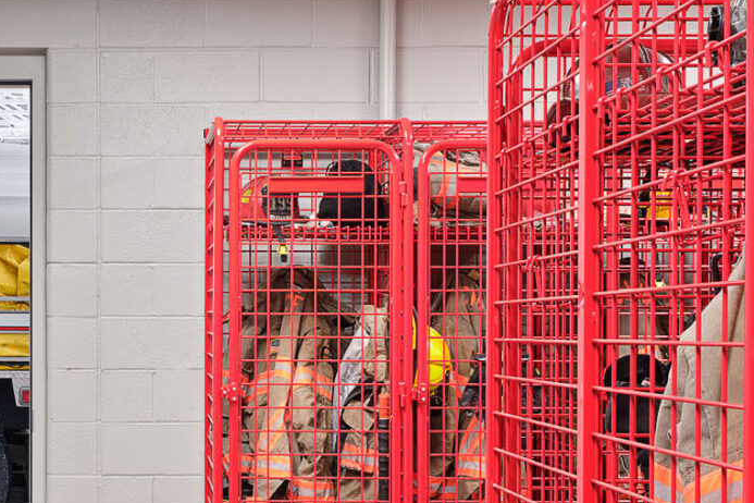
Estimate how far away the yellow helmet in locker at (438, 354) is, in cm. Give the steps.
Edge pixels: (433, 326), (433, 388)
True size ≈ 19.4 cm
Apparent size = 388 - 326 = 62 px
Focal length ≈ 1110 px
Depth = focal length * true size / apparent size = 1110 * 19.4 / 62 = 347.3 cm
